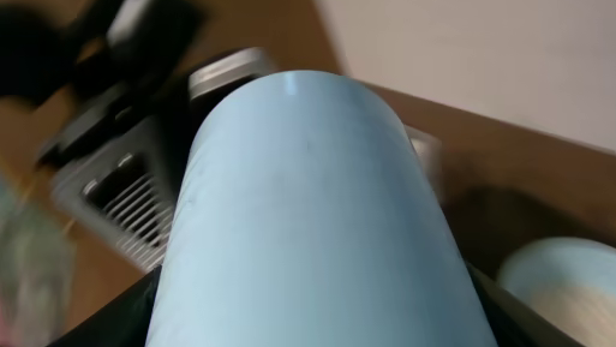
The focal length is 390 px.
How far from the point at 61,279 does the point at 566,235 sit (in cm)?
103.1

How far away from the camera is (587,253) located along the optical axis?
1.196 ft

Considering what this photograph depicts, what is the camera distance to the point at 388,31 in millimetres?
789

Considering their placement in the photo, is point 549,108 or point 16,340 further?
point 16,340

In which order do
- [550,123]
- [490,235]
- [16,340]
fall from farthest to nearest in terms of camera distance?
[16,340] → [550,123] → [490,235]

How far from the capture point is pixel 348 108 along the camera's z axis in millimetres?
102

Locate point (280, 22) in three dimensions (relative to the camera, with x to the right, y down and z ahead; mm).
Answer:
(-68, -373, 941)

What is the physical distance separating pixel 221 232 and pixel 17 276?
3.494ft

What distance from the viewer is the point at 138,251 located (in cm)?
18.4

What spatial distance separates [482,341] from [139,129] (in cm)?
17.5

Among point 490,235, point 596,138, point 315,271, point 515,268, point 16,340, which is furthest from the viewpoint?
point 16,340

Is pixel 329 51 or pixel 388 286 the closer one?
pixel 388 286

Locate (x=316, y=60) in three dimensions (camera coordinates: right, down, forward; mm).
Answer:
(22, -299, 1019)

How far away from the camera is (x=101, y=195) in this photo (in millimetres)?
190

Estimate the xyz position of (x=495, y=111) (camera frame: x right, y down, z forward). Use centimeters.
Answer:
(31.6, -10.6, 65.4)

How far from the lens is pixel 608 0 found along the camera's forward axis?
40.9 cm

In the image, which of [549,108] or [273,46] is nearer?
[549,108]

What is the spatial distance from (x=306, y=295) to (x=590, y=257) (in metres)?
0.40

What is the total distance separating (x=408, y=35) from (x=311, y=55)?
0.33m

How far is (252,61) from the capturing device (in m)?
0.21

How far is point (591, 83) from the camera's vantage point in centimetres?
47.8

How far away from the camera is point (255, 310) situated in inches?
2.62

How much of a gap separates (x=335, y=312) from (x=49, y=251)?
3.459ft
